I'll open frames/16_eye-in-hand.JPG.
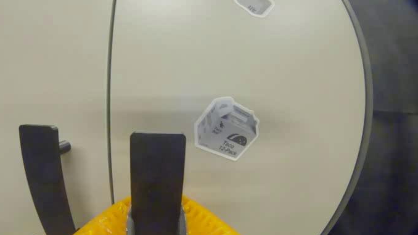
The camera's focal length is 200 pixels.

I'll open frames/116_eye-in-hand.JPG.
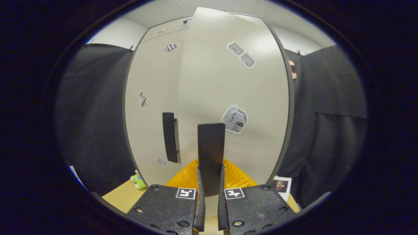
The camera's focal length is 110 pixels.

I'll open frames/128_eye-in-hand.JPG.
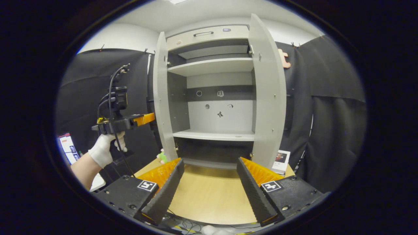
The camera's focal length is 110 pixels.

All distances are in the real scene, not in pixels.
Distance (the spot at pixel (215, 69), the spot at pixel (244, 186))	64.8 cm.
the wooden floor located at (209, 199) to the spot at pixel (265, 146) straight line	52.7 cm.
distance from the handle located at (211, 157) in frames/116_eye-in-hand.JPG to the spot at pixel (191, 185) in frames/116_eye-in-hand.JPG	5.1 cm.
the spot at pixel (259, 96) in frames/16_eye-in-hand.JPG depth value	14.6 cm.
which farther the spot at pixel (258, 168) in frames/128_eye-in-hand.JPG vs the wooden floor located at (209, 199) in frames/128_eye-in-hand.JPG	The wooden floor located at (209, 199) in frames/128_eye-in-hand.JPG.
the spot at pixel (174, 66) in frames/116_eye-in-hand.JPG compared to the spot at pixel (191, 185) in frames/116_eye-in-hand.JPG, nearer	The spot at pixel (191, 185) in frames/116_eye-in-hand.JPG.
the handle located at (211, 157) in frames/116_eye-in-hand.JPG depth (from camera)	12.1 cm.
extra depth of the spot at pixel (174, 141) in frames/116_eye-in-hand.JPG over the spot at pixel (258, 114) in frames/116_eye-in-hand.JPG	3.4 cm.
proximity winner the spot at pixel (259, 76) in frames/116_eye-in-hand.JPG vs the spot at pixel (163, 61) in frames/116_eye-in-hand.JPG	The spot at pixel (259, 76) in frames/116_eye-in-hand.JPG.
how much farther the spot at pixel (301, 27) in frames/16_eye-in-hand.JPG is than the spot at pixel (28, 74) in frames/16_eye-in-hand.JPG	4.4 cm.
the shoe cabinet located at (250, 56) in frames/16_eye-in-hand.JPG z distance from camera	14.2 cm.
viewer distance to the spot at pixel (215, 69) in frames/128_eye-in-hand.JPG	57.3 cm.
